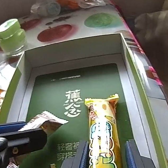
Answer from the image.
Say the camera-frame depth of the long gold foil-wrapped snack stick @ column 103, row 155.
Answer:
~10 centimeters.
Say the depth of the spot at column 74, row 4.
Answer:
~43 centimeters.
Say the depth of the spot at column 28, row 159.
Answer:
~15 centimeters.
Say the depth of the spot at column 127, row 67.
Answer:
~20 centimeters.
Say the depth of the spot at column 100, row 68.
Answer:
~22 centimeters.
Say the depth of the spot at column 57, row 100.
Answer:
~19 centimeters.
